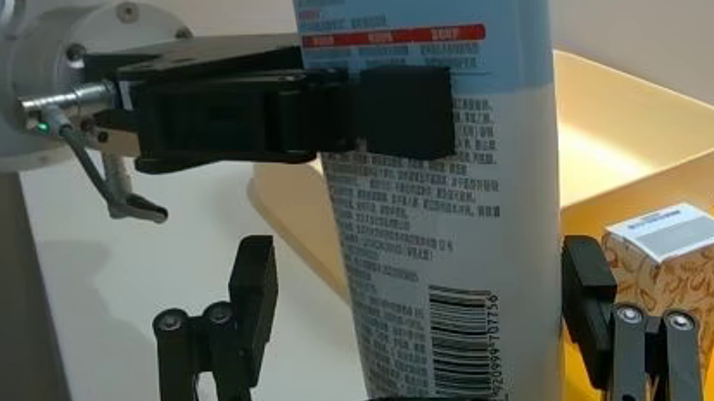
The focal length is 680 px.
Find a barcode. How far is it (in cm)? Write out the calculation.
Location: (462, 313)
Opposite edges: (433, 342), (499, 338)
Size in pixels = sqrt((499 - 433)^2 + (342 - 338)^2) = 66 px
Real size: about 1.5 cm
Depth = focal length * real size / size in pixels = 680 * 1.5 / 66 = 15.5 cm
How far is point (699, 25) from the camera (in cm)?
55.9
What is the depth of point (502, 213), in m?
0.138
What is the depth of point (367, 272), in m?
0.159
